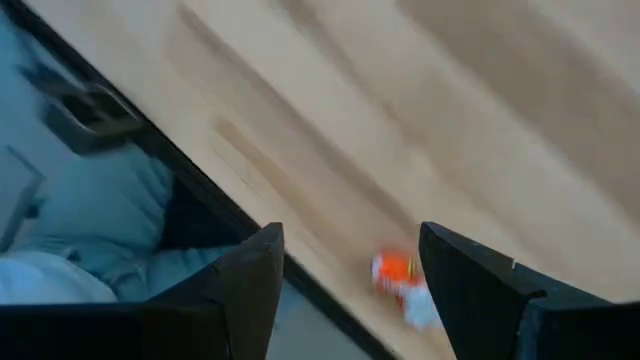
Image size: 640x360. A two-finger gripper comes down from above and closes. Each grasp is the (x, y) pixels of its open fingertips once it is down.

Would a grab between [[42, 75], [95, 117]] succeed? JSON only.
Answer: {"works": false, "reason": "too_narrow"}

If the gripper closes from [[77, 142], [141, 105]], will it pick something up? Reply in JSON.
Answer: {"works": true}

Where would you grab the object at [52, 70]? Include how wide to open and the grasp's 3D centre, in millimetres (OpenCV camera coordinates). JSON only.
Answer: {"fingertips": [[98, 156], [100, 72]], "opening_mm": 70, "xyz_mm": [-181, -51, 256]}

